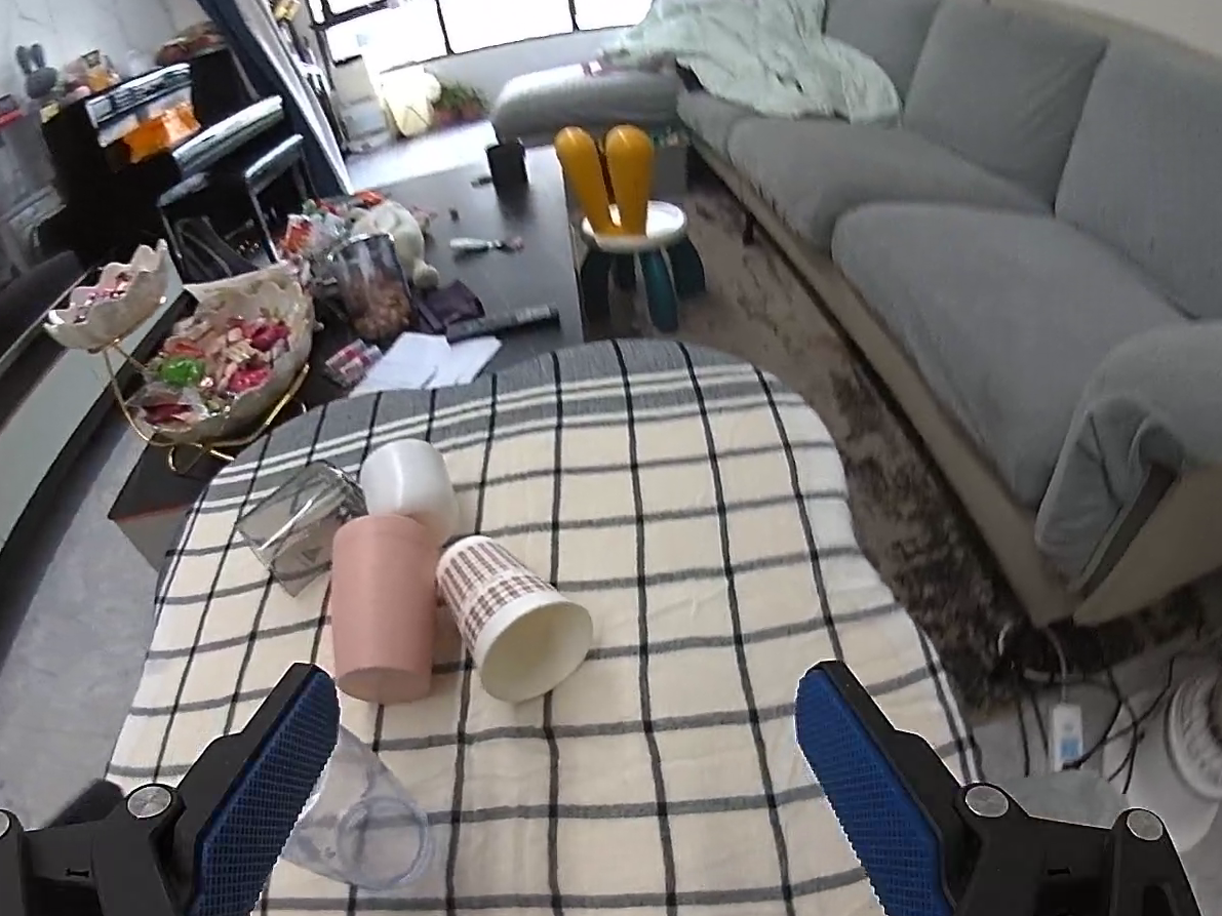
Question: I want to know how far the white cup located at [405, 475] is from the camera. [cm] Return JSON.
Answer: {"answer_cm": 43.6}

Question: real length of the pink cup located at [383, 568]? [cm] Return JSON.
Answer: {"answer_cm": 11.9}

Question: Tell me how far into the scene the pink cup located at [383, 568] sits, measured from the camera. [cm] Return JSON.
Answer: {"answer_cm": 37.8}

